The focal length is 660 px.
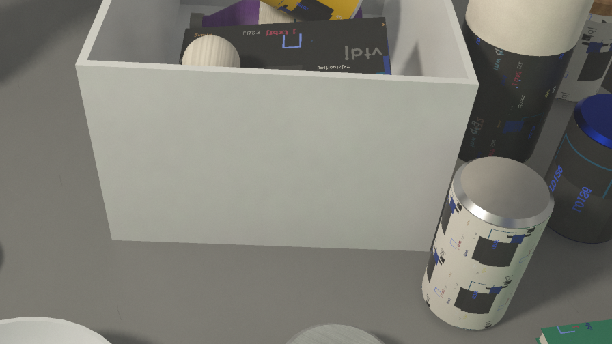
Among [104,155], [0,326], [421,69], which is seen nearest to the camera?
[0,326]

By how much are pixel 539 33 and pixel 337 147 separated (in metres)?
0.168

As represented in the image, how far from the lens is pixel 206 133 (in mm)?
460

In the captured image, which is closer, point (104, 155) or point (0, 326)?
point (0, 326)

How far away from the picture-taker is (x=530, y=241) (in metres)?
0.428

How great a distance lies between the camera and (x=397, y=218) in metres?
0.521

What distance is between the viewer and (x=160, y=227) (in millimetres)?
527

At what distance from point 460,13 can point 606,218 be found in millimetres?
385

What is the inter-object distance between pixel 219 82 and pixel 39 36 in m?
0.406

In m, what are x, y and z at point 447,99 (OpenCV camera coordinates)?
(0.094, -0.048, 0.441)

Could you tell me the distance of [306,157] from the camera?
18.73 inches

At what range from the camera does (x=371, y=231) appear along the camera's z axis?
0.531 m

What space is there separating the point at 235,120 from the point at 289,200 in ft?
0.282

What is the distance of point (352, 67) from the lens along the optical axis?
0.515 meters

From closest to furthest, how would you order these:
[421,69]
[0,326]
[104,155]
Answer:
[0,326], [104,155], [421,69]

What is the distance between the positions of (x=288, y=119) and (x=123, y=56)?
6.38 inches

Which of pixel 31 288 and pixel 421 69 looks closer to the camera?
pixel 31 288

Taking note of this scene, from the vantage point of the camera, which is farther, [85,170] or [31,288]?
[85,170]

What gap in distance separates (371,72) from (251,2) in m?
0.238

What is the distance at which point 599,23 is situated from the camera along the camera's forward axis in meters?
0.642

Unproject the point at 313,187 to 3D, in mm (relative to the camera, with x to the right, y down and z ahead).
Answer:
(5, 12, 497)

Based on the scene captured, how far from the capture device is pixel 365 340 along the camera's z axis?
1.455ft

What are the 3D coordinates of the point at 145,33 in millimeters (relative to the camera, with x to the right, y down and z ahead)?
(-147, -126, 605)
